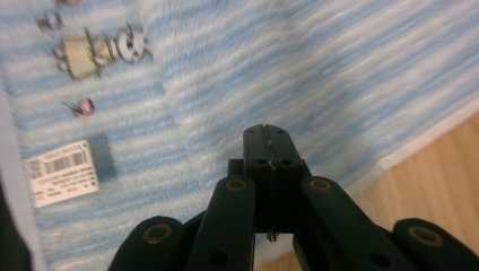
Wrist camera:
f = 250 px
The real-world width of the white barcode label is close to 1.4 inches.
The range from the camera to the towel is 5.6 inches.
